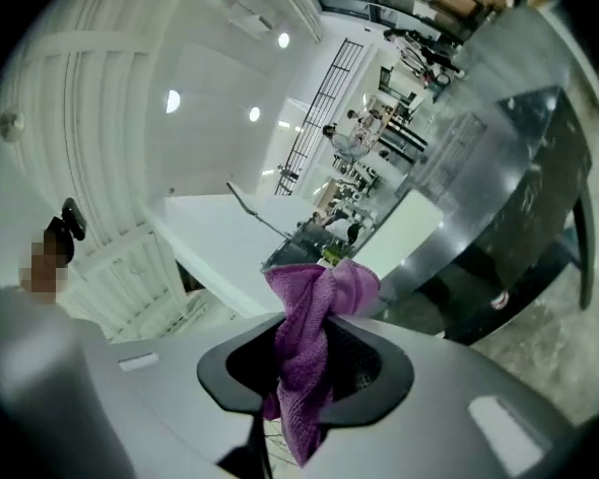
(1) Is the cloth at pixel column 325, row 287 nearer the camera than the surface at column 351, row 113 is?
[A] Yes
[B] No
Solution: A
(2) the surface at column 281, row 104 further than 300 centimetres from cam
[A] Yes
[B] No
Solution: A
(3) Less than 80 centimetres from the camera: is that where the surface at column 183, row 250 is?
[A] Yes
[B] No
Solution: B
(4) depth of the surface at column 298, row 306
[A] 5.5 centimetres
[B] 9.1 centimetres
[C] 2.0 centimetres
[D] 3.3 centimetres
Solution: B
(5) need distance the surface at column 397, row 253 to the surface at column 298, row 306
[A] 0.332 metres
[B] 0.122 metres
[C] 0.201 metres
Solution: A
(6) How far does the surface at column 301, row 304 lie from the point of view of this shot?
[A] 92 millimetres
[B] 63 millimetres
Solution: A
